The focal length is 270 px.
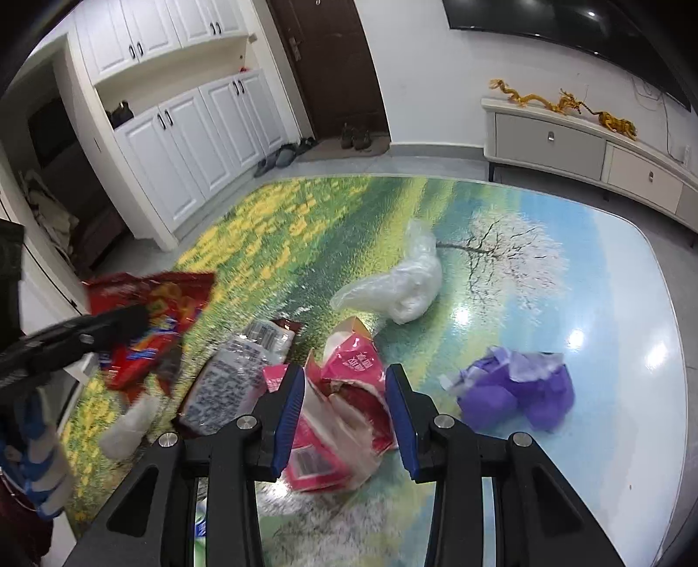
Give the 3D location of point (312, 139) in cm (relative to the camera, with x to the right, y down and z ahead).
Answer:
(-29.8, -151.4, 213.7)

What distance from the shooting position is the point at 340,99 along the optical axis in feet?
6.057

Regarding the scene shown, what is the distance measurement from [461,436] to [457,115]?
1.661m

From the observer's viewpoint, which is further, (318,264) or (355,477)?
(318,264)

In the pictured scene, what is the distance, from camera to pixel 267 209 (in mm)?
345

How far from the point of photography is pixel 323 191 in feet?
1.087

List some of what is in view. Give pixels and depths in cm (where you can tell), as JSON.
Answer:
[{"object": "torn pink package", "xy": [349, 384], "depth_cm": 12.0}, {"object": "table", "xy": [567, 262], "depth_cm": 16.2}, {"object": "clear plastic bag", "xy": [406, 284]}, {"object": "silver printed packet", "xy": [227, 380], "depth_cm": 14.1}, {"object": "white crumpled scrap", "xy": [127, 428]}, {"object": "purple wrapper", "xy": [515, 393], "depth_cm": 9.8}]

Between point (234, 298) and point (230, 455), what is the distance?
0.634 feet

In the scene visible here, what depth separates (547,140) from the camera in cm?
77.7

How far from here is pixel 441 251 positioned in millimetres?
206

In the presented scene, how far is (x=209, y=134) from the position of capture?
1.469 meters

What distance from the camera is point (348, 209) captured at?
28.4 cm

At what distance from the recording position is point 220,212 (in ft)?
5.439

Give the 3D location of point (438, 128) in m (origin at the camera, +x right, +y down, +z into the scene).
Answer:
(0.554, -1.042, 1.273)

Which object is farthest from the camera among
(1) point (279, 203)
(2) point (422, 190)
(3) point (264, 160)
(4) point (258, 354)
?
(3) point (264, 160)

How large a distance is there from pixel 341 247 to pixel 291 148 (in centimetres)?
231.3

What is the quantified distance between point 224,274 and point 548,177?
1586mm

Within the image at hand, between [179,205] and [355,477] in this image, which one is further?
[179,205]
